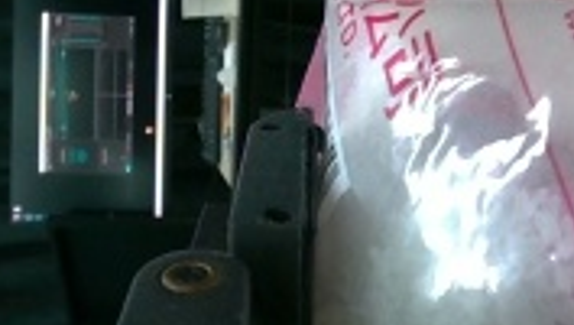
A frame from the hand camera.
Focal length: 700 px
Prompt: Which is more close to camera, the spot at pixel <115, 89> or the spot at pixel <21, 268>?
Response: Looks like the spot at pixel <115, 89>.

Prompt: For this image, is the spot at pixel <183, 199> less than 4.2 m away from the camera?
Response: Yes

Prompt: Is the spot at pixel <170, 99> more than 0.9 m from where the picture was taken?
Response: Yes

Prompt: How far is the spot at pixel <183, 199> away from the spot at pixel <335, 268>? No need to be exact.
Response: Roughly 1.8 m in a straight line.

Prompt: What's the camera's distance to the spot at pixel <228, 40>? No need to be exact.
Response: The camera is 1.5 m from the spot at pixel <228, 40>.

